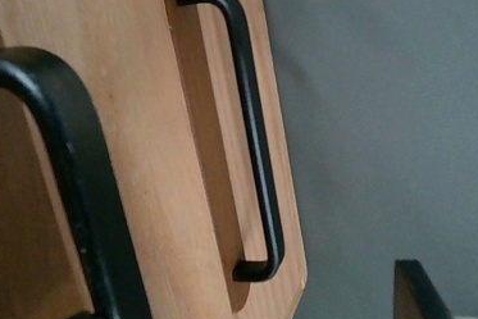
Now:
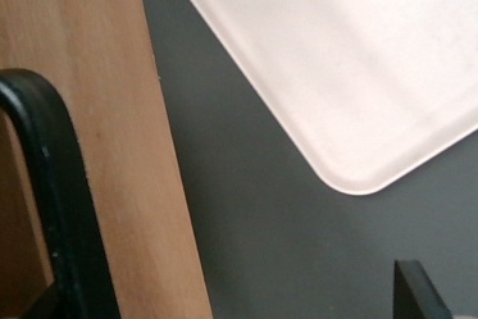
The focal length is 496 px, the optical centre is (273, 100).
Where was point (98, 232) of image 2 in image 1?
on the gripper
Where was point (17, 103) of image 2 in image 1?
moved
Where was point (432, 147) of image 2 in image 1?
out of view
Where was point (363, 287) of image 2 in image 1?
out of view
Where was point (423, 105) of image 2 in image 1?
out of view
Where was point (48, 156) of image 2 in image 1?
on the gripper
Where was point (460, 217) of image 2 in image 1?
out of view
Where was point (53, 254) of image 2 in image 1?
on the gripper
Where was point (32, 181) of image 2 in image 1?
on the gripper
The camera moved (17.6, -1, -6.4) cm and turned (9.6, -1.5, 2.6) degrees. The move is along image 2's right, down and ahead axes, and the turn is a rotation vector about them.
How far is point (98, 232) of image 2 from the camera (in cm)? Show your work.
Same point in image 1: it moves with the camera, so can't triangulate
Estimated depth ≈ 12.0 cm
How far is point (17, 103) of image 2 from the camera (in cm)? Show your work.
Same point in image 1: it moved, so can't triangulate
Estimated depth ≈ 11.5 cm
